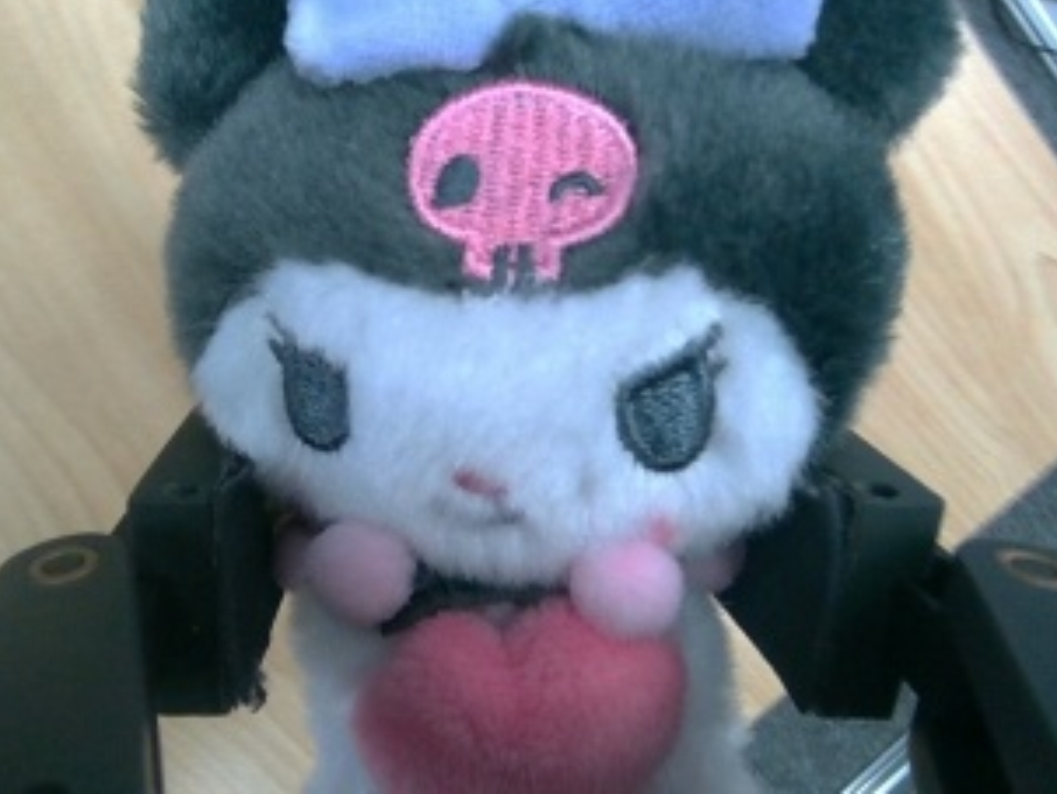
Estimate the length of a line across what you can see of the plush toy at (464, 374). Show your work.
Physical size ≈ 6.6 cm
Edges: (194, 374), (869, 374)
Apparent size = 869 − 194 = 675 px
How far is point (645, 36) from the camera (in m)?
0.06
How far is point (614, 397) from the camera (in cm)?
6.8
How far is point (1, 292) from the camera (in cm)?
26.3
